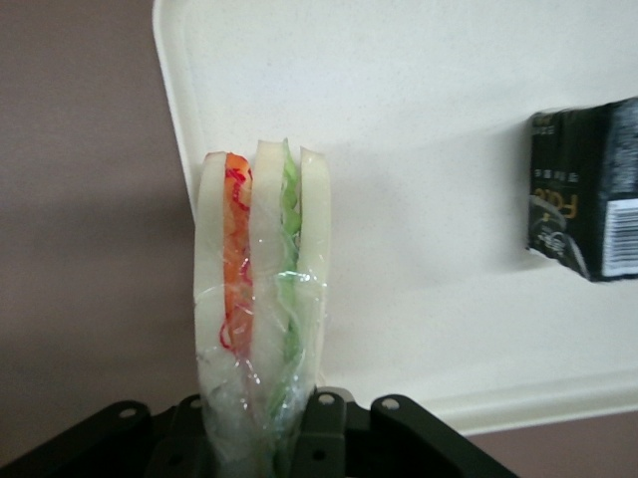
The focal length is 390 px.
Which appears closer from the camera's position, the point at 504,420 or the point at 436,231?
the point at 436,231

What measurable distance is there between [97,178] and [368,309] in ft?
0.531

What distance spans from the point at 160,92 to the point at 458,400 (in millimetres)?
243

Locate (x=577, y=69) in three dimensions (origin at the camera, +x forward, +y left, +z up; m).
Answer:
(0.196, -0.131, 0.089)

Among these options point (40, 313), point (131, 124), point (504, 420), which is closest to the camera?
point (131, 124)

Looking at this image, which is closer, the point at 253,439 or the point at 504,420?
the point at 253,439

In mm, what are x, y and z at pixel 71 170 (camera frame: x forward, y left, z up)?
(199, 130, 38)

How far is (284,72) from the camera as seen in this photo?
0.191 metres

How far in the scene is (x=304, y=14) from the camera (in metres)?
0.185

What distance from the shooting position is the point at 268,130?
0.645 feet

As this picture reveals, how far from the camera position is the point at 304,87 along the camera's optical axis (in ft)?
0.632

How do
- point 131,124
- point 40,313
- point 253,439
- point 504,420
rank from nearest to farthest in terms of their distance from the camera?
point 253,439 → point 131,124 → point 40,313 → point 504,420

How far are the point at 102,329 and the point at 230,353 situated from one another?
0.447 ft

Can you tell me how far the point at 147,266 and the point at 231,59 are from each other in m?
0.118

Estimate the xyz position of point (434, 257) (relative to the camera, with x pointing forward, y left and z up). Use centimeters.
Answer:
(21.7, -6.3, -0.7)

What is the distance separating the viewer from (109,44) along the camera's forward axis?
18.6 centimetres

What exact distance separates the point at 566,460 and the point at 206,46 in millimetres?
331

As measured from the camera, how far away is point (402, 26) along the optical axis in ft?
0.617

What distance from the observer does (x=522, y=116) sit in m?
0.200

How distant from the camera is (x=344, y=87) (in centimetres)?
19.3

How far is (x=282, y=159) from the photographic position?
15.4cm

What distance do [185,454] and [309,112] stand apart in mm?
160
